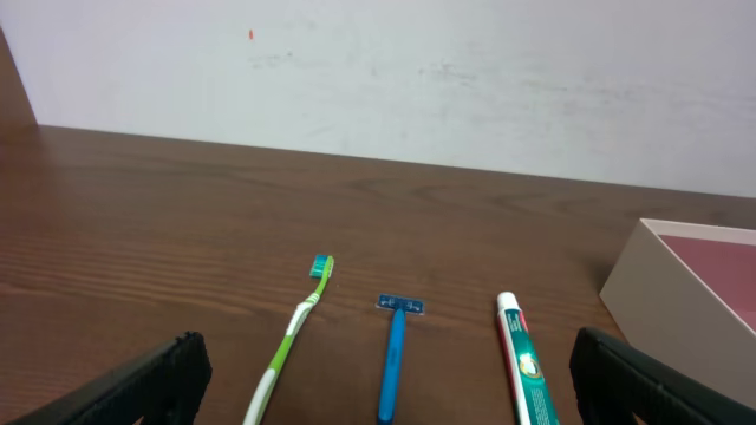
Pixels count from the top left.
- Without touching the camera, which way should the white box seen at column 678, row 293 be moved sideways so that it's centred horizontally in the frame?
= left
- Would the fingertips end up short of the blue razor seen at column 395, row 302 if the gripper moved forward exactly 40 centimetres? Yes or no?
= no
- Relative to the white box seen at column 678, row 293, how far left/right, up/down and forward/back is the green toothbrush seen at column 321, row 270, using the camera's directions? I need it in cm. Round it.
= 28 left, then 1 up, then 8 forward
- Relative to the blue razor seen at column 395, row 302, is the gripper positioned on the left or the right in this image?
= left
